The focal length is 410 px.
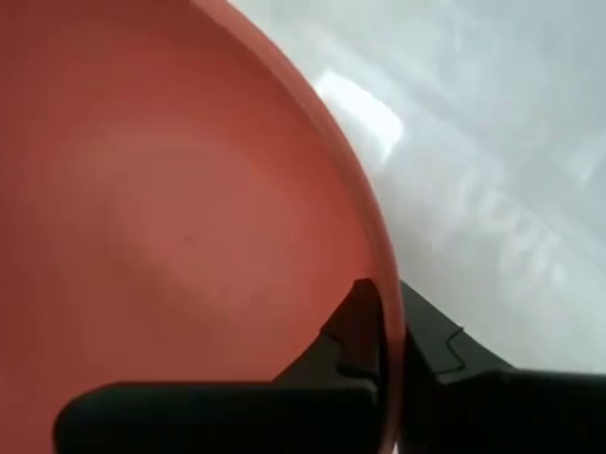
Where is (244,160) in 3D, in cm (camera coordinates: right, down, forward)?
(-1.7, -2.0, 12.2)

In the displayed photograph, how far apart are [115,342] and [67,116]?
0.075m

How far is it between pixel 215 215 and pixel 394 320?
7.4 cm

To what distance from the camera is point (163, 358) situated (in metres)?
0.143

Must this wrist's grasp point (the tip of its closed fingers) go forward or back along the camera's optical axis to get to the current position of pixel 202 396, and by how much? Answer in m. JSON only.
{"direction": "back", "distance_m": 0.073}

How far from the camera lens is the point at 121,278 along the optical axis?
0.145 metres

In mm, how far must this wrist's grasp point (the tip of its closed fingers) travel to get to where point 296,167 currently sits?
42

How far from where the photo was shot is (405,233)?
152 millimetres

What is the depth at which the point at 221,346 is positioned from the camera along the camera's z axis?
0.454ft

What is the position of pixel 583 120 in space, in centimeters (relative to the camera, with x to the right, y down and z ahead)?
(10.7, -4.1, 14.6)

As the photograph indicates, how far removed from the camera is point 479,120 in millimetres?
148

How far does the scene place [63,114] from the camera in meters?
0.125

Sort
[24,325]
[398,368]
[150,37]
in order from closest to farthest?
[398,368] → [150,37] → [24,325]

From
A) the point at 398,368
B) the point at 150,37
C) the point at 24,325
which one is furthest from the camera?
the point at 24,325

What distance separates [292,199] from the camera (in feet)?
0.393

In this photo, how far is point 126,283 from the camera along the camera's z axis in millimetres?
145

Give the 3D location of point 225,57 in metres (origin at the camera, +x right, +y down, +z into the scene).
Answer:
(-0.020, -0.043, 0.106)

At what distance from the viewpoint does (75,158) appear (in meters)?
0.132

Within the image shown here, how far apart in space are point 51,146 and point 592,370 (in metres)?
0.211

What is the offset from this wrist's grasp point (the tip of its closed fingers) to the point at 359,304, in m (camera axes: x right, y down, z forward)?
(-0.007, -0.002, -0.021)

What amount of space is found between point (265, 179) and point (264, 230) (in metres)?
0.016

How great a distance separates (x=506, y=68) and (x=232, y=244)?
0.119m

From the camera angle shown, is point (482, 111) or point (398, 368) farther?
point (482, 111)

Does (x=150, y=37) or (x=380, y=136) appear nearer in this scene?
(x=150, y=37)

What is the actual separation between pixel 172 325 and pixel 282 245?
5.1cm

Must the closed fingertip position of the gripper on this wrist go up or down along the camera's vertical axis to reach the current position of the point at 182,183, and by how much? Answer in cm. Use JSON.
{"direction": "up", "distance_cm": 3.2}
